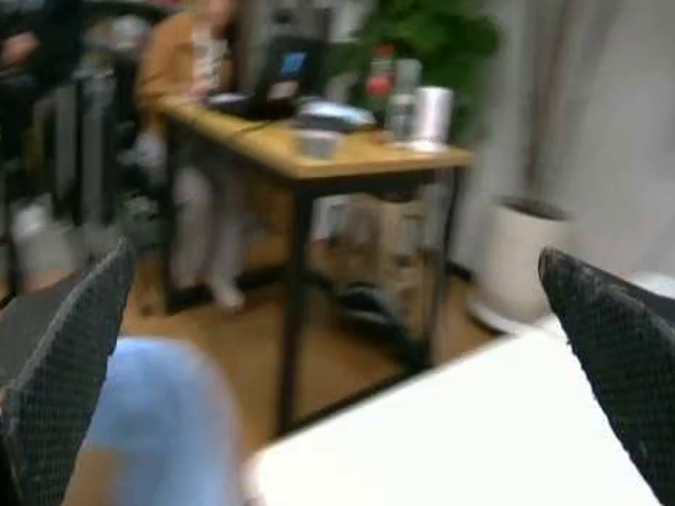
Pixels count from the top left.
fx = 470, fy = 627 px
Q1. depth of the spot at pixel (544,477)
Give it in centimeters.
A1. approx. 35 centimeters

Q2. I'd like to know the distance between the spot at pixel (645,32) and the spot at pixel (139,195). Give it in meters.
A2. approx. 2.31 meters

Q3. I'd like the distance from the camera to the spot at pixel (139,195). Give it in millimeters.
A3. approx. 2145 millimeters

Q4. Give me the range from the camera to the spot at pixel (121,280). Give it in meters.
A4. approx. 0.10 meters

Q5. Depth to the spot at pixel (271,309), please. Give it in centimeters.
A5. approx. 228 centimeters

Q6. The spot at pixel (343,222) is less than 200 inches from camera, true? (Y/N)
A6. Y

